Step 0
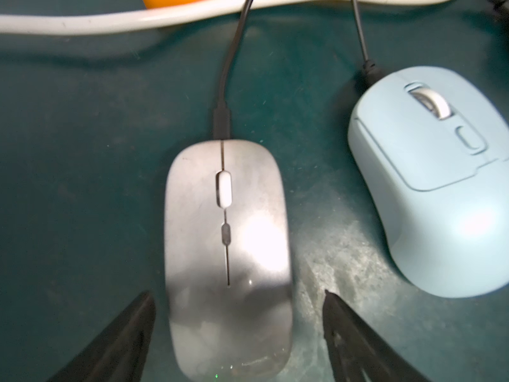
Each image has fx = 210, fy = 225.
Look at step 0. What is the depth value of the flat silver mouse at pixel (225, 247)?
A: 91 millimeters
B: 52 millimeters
A
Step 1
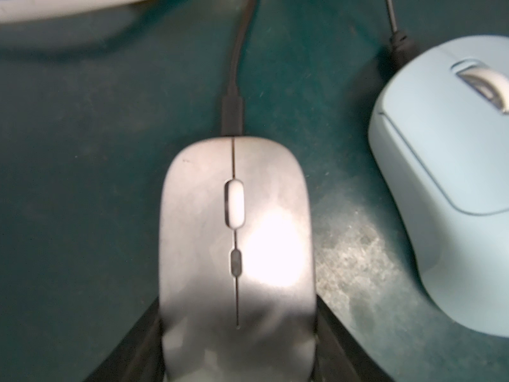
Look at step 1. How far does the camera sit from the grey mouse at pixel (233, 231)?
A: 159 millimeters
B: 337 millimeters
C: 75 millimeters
C
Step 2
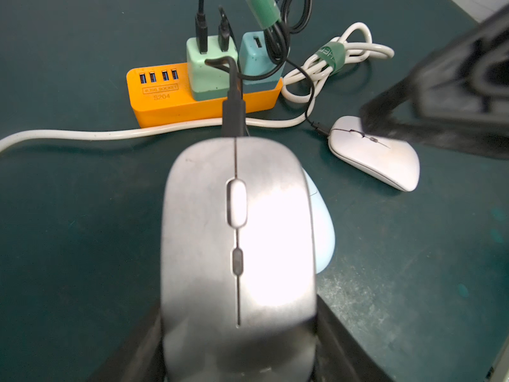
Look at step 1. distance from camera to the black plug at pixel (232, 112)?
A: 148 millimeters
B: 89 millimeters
B
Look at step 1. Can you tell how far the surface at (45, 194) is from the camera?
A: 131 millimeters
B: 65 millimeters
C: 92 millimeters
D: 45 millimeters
C
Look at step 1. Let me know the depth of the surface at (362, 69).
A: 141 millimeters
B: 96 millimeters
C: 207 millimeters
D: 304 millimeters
B
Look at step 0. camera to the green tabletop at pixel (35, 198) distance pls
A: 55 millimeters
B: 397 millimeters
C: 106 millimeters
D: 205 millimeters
C
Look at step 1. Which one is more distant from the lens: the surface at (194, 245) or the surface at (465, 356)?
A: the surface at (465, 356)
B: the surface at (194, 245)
A
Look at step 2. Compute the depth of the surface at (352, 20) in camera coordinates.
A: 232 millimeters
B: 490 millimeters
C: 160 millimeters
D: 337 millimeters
D
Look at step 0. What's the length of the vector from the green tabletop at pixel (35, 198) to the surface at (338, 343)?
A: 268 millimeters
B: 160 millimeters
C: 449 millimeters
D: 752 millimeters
B
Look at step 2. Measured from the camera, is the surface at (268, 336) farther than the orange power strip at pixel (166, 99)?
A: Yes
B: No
B
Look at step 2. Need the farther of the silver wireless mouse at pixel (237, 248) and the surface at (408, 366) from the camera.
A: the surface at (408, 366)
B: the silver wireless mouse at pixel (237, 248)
A
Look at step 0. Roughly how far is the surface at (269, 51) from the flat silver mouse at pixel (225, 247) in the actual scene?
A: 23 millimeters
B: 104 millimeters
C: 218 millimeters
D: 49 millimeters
B
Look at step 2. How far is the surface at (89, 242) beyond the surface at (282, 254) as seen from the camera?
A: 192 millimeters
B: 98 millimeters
B
